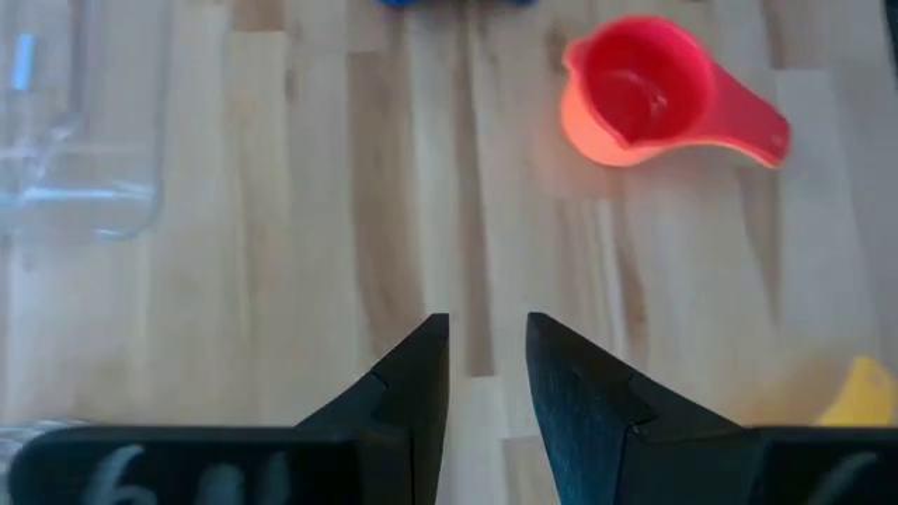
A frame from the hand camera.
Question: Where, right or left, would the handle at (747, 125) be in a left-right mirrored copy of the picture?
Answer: Left

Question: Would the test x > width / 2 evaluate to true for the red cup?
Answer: Yes

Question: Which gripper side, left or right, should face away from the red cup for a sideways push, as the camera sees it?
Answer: Left

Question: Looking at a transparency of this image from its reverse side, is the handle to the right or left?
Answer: Left

